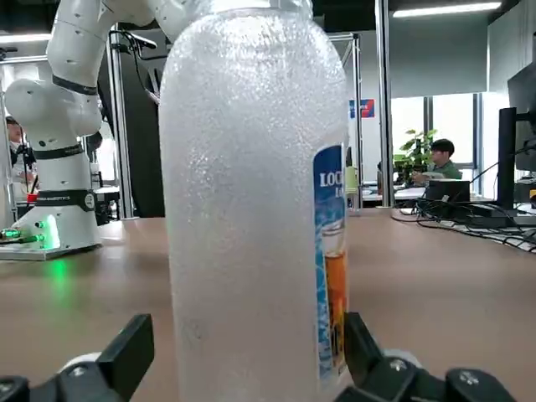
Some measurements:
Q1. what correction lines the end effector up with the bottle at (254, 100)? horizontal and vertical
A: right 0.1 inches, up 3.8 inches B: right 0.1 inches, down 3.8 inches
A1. A: right 0.1 inches, up 3.8 inches

